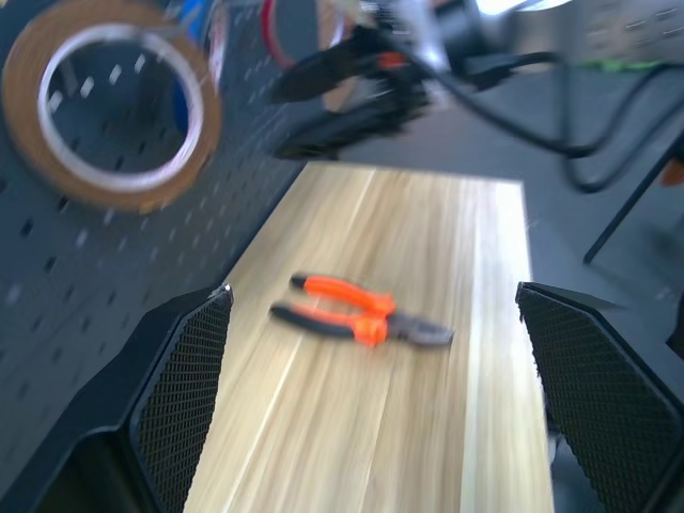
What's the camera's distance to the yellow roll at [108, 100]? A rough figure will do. 0.22 m
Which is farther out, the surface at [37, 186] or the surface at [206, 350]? the surface at [37, 186]
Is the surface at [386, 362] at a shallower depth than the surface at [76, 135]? no
